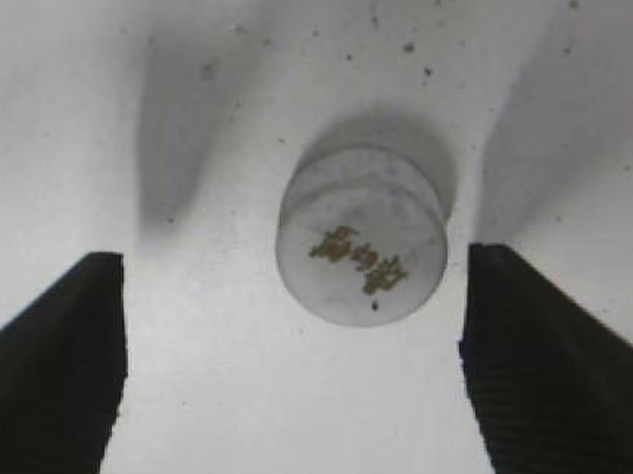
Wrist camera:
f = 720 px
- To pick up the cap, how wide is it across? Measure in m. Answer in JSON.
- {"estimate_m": 0.026}
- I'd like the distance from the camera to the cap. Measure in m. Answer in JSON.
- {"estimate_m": 0.112}
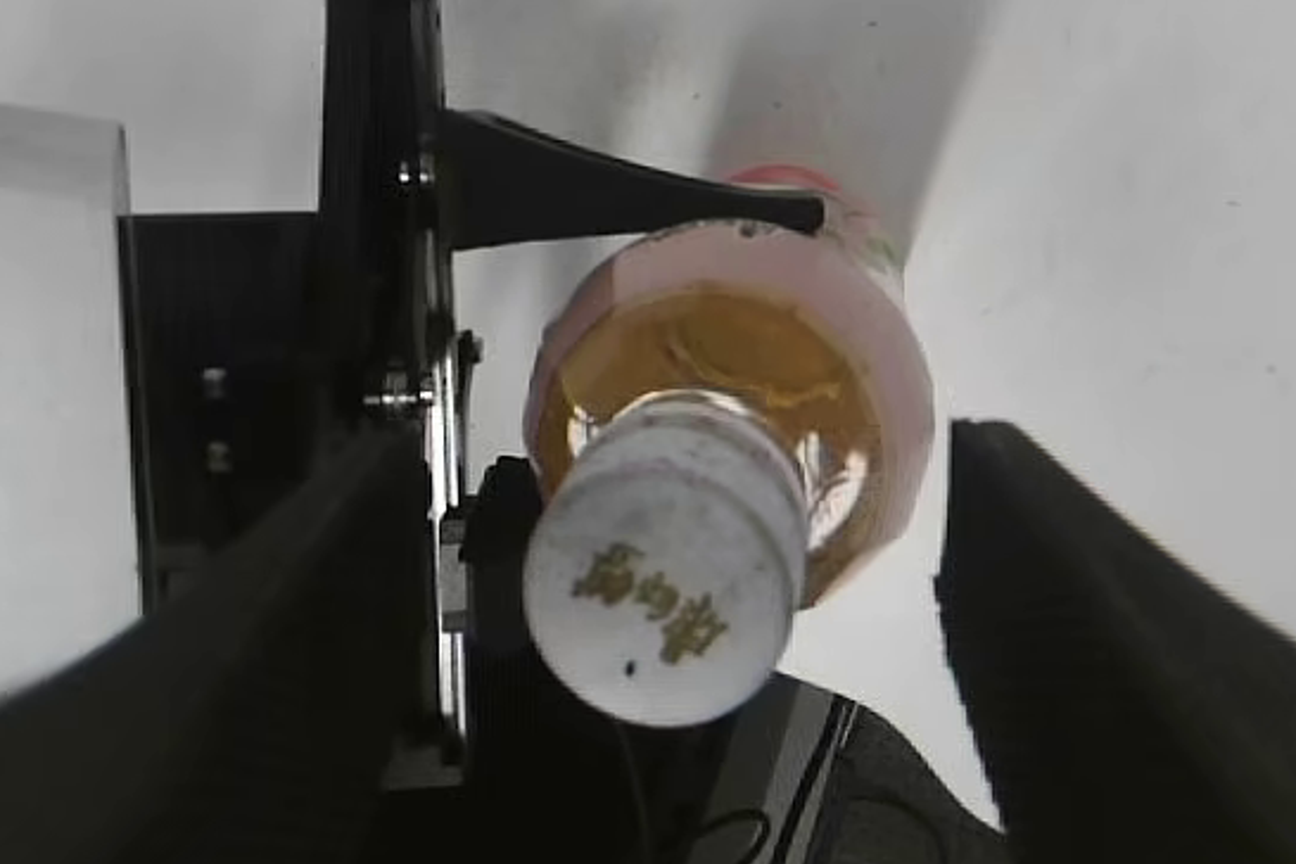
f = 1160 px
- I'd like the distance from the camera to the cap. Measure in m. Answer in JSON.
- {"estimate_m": 0.117}
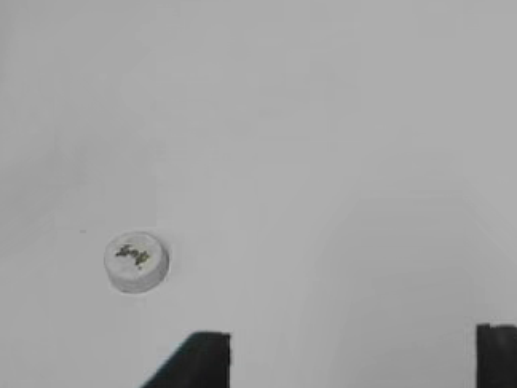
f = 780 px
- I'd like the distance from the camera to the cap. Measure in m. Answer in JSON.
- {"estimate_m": 0.385}
